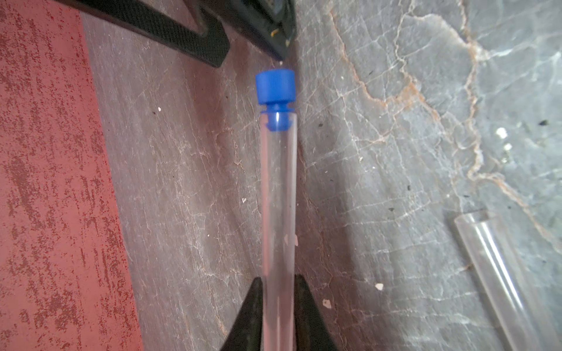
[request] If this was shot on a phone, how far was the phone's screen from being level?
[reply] 37°
